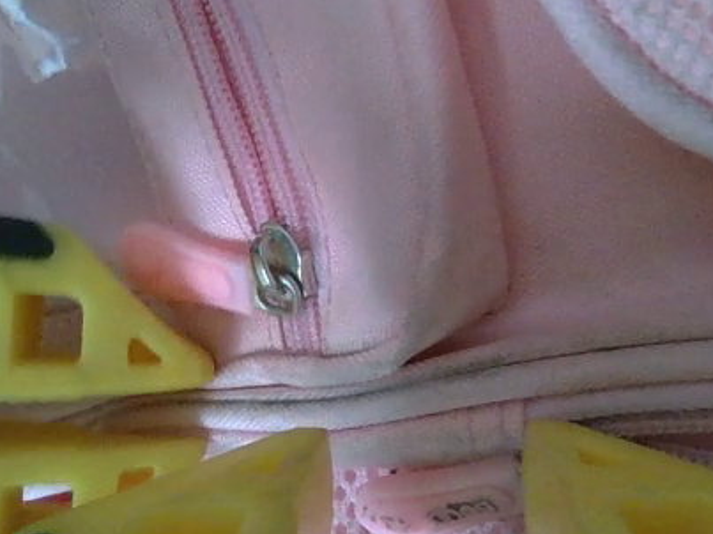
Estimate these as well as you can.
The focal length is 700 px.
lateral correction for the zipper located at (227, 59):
left
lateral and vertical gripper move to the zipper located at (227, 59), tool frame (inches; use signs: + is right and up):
(-1.2, +1.7)
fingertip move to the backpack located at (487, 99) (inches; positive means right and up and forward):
(+0.3, +1.7, +1.0)
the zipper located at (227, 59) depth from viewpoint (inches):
4.2
